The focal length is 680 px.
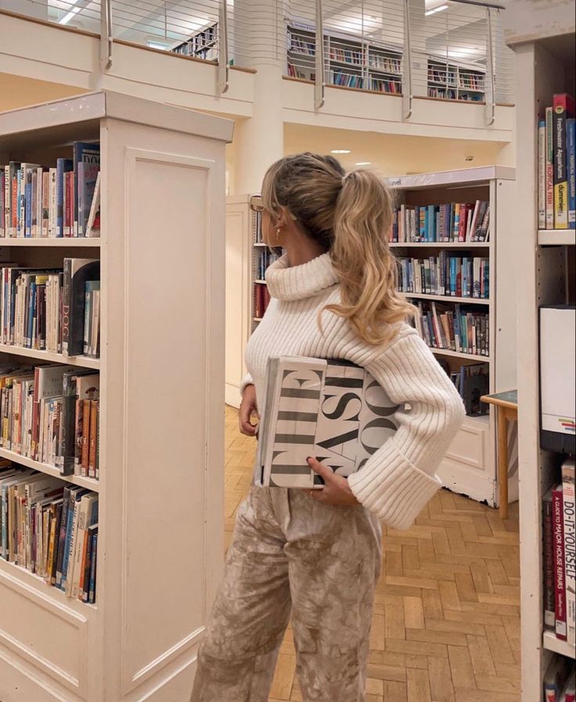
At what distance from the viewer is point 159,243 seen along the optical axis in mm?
2100

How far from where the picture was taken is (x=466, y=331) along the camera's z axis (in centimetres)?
449

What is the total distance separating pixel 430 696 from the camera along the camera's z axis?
2369mm

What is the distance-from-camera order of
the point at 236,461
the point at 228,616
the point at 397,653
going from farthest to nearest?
1. the point at 236,461
2. the point at 397,653
3. the point at 228,616

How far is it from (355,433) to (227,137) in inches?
48.2

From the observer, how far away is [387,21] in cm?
1118

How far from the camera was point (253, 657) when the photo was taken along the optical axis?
1.72 metres

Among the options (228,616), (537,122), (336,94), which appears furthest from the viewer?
(336,94)

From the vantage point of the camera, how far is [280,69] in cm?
774

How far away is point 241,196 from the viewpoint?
23.0 feet

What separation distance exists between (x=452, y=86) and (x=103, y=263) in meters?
7.93

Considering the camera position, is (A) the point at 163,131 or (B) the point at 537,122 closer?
(B) the point at 537,122

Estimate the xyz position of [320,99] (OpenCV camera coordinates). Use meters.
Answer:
(0.39, -2.99, 8.05)

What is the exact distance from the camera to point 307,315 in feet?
5.20

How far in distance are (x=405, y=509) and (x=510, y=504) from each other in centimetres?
307

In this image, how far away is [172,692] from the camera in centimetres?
228

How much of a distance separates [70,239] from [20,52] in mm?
4760

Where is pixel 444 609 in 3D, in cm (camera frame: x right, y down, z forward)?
(70, 115, 302)

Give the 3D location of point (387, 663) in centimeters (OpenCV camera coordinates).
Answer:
(38, 119, 258)

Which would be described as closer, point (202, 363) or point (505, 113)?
point (202, 363)

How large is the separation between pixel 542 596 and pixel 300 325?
2.48 ft

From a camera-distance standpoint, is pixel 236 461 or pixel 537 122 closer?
pixel 537 122

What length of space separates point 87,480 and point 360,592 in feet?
3.11
